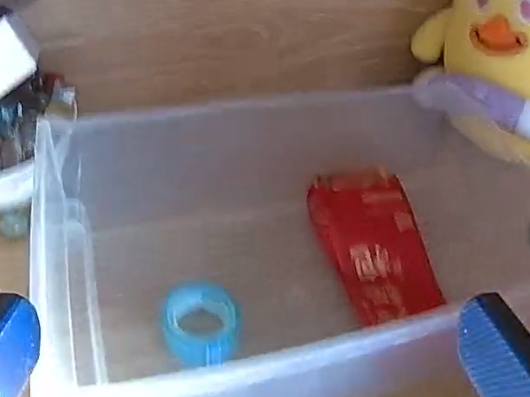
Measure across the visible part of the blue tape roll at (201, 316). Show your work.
Actual span ≈ 3.9 cm
Edge pixels: (160, 329), (241, 318)
Span in the image = √((241 - 160)² + (329 - 318)²) = 82 px
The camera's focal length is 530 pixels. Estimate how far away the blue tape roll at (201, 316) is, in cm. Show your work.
Depth = focal length × actual span / span in the image = 530 × 3.9 / 82 = 25.2 cm
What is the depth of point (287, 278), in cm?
29.2
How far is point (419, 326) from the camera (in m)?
0.186
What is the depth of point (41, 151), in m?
0.247
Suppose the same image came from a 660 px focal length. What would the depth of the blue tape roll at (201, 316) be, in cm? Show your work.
Depth = focal length × actual span / span in the image = 660 × 3.9 / 82 = 31.4 cm
